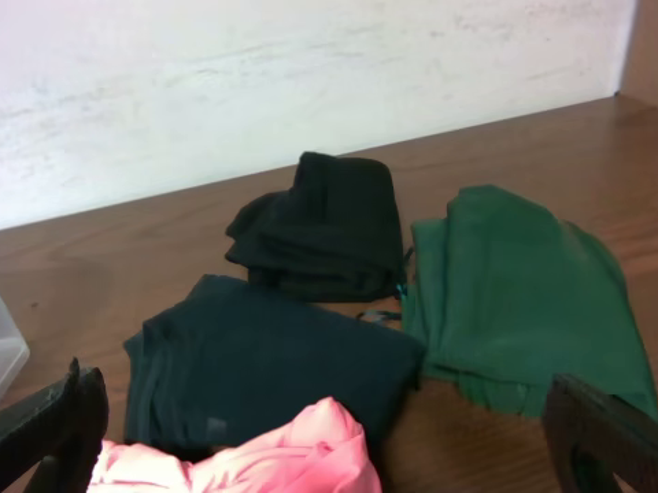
(1) does the surface at x=436, y=412 sit further than 6.4 inches away from the lens
Yes or no?
Solution: Yes
(2) From where this photo was taken, how far away is the surface at x=99, y=191 in inches?
Solution: Roughly 24 inches
(3) From the camera's point of view, which is nearer: the surface at x=450, y=281 or the surface at x=544, y=169?
Solution: The surface at x=450, y=281
(4) Compute the depth of the surface at x=635, y=425 in camera coordinates. Measure in inches.
Solution: Roughly 3 inches
